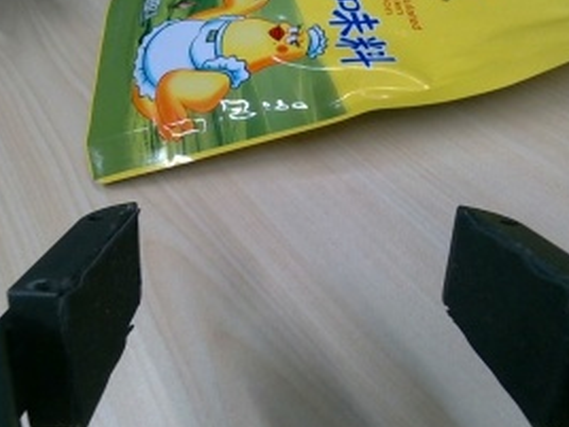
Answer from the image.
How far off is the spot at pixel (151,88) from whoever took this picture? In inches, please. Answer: 6.9 inches or so.
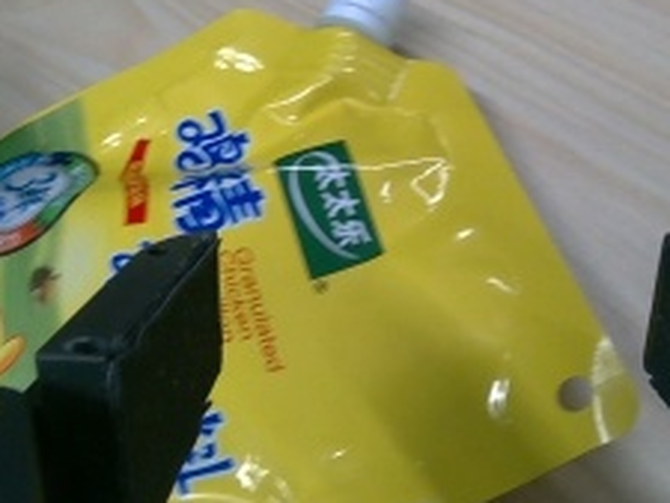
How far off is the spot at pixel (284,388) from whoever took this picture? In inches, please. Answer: 5.7 inches or so.
